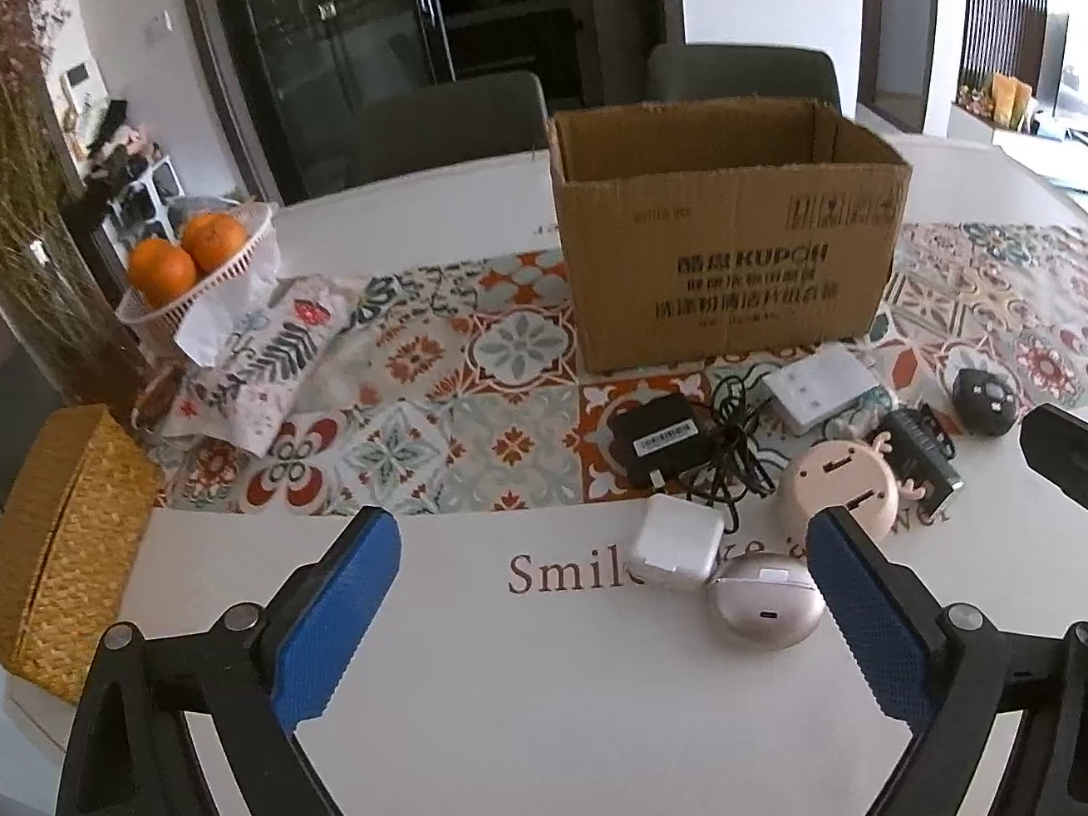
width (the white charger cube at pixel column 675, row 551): 4.2 cm
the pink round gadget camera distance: 26.0 cm
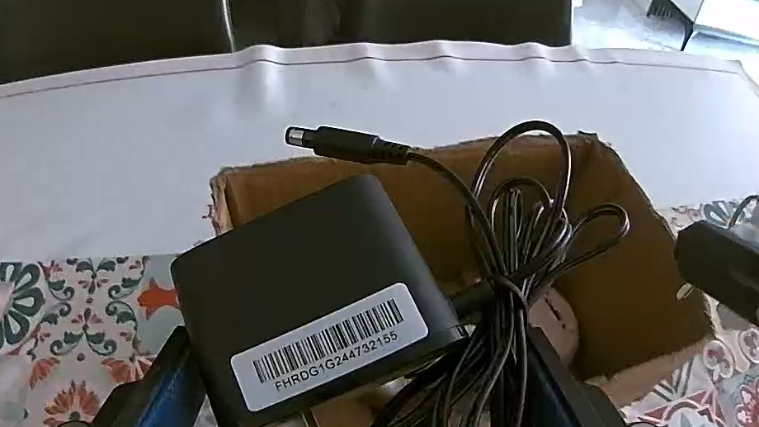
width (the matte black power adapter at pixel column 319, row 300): 5.0 cm
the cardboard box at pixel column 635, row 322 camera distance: 27.2 cm
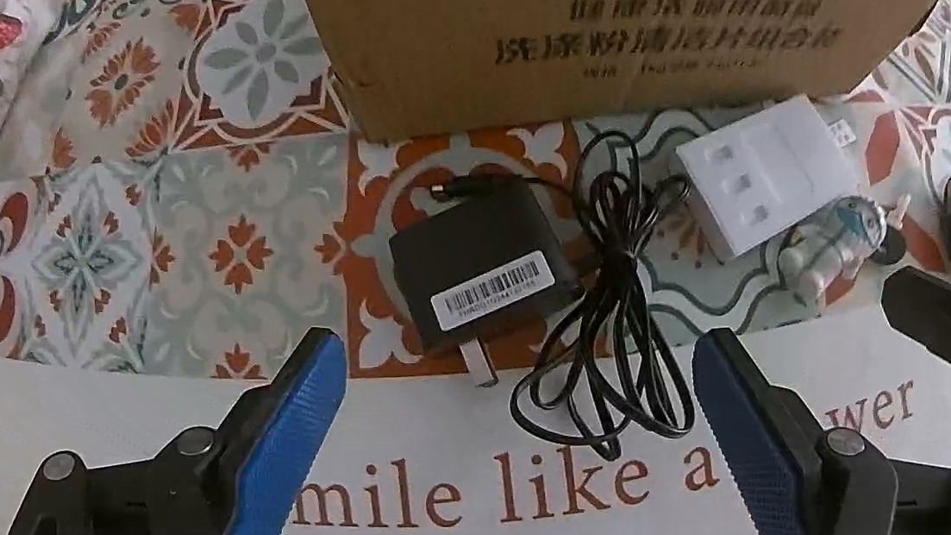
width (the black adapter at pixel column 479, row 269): 5.2 cm
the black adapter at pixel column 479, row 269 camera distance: 16.3 cm
